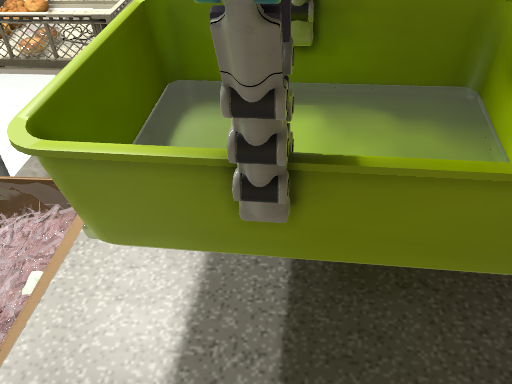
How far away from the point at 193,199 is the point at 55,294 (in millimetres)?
217

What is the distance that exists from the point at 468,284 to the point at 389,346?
93 mm

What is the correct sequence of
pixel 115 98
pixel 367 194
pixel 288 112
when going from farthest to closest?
pixel 115 98 > pixel 367 194 > pixel 288 112

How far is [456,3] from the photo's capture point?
37.0 centimetres

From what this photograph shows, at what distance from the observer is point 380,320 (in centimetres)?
36.2

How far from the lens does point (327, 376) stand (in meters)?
0.329

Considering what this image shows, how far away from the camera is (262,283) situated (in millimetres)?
394

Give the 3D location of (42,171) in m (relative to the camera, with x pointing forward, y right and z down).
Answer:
(1.690, -0.761, -0.073)

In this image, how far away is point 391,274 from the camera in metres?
0.396

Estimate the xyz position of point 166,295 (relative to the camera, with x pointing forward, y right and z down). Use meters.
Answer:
(0.389, -0.073, 0.085)

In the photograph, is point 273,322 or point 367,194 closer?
point 367,194

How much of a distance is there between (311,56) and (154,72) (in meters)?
0.135

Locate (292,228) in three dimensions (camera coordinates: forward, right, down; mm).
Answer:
(252, 19, 19)

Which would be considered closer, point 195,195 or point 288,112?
point 288,112

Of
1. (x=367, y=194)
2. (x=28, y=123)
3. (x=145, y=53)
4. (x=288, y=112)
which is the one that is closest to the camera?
(x=288, y=112)

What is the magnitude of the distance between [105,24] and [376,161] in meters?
1.094

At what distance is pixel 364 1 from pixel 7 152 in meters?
2.149

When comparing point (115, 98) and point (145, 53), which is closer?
point (115, 98)

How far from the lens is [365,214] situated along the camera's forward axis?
0.236 meters

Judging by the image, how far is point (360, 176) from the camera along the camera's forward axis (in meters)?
0.217

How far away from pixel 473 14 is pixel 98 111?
0.966 ft

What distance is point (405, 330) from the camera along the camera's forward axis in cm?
35.4

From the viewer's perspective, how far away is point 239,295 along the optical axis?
1.266ft
